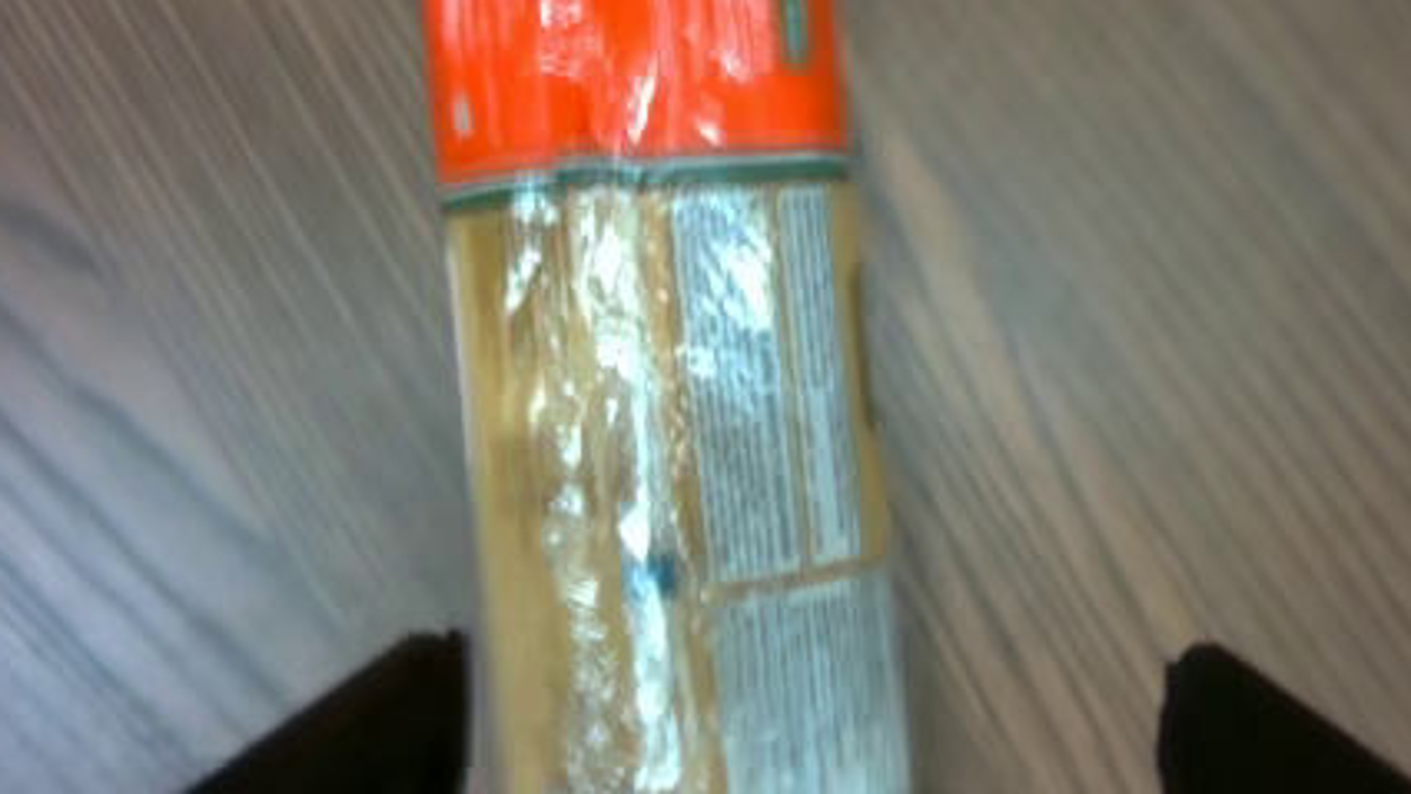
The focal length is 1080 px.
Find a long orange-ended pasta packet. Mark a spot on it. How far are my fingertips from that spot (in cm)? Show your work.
Where the fingertips would meet: pixel (821, 694), depth ≈ 9.5 cm
Long orange-ended pasta packet: pixel (688, 639), depth ≈ 19.9 cm
Forward = object depth − fingertip depth = 19.9 − 9.5 = 10.4 cm
Right of the fingertips ≈ -2.5 cm
Down from the fingertips ≈ 2.8 cm
Straight-line distance = √(forward² + right² + down²) = √(10.4² + (-2.5)² + 2.8²) = 11.1 cm
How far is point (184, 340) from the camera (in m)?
0.229
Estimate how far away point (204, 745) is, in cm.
22.9
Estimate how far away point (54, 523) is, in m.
0.226
